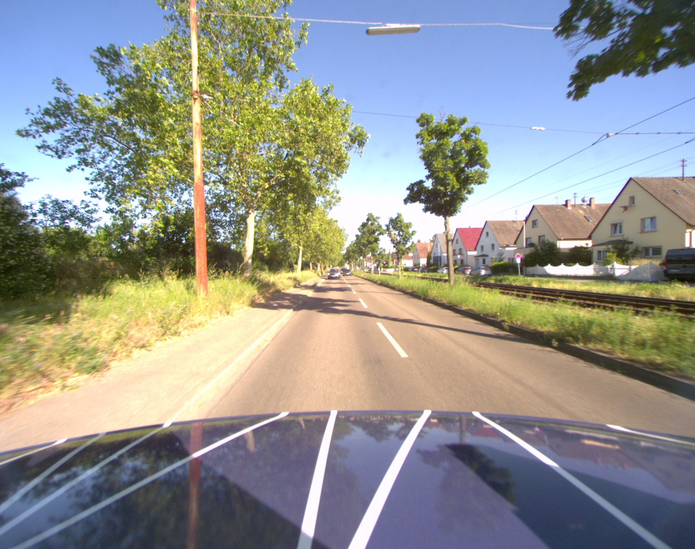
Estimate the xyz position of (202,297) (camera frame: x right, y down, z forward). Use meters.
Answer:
(-4.58, 0.72, 8.43)

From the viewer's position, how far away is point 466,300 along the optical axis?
9512 millimetres

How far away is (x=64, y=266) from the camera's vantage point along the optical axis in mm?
10199

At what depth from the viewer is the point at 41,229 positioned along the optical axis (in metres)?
10.7

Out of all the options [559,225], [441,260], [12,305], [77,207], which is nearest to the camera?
[12,305]

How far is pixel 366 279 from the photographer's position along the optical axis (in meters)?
36.3

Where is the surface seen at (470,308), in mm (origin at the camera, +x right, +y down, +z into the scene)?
(3582, 1003, 8324)

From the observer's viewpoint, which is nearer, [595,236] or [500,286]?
[500,286]

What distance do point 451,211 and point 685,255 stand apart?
67.4 ft

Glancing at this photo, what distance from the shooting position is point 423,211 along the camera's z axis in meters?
15.1

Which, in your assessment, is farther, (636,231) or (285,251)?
(285,251)

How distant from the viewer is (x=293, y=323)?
8.58 meters

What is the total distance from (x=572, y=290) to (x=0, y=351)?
69.4 ft

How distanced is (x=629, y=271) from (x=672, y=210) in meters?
8.33

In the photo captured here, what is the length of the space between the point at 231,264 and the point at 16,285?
1803 cm

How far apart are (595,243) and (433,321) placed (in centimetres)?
3741

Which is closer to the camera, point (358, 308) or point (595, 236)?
point (358, 308)

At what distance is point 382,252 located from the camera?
33.3 meters

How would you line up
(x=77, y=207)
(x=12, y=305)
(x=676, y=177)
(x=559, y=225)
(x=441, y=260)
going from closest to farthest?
(x=12, y=305)
(x=77, y=207)
(x=676, y=177)
(x=559, y=225)
(x=441, y=260)

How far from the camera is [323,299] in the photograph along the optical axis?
14970mm

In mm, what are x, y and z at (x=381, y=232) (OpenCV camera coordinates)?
(4934, -6310, 41769)

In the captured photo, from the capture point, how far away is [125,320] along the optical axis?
483 centimetres

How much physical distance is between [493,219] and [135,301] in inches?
2437
